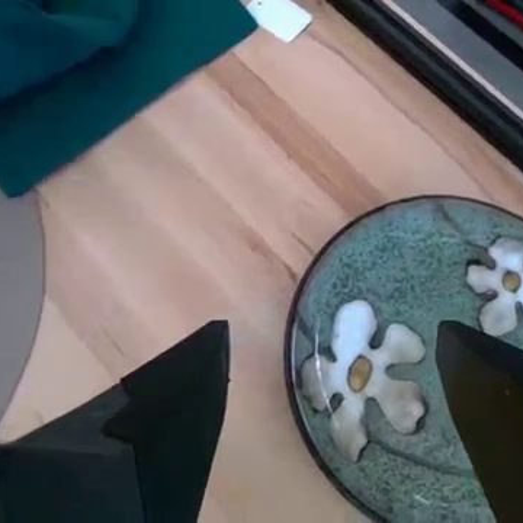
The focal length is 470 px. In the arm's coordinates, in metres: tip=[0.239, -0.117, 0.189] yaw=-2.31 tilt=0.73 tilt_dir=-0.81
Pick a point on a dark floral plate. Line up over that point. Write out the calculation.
Dark floral plate: at (432, 276)
Where the gripper would land: (295, 401)
Offset right in the image: about 0.092 m
Offset up in the image: about 0.081 m
Image right, in the arm's axes = (cos(yaw), sin(yaw)) = (cos(-2.31), sin(-2.31)) = (-0.674, -0.739)
Image up, in the arm's axes = (-sin(yaw), cos(yaw)) = (0.739, -0.674)
Move = offset right * image right + offset up * image up = 0.092 * (-0.674, -0.739) + 0.081 * (0.739, -0.674) = (-0.002, -0.123) m
New position = tip + move = (0.239, -0.117) + (-0.002, -0.123) = (0.237, -0.240) m
Distance to move = sqrt((-0.002)^2 + (-0.123)^2) = 0.123 m
Lined up already (within 0.02 m)? 0.123 >= 0.02, so no
